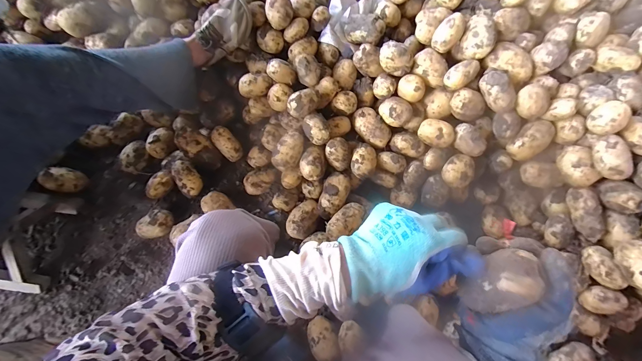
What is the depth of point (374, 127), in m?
0.76
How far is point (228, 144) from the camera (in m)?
0.80
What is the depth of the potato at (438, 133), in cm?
72.5
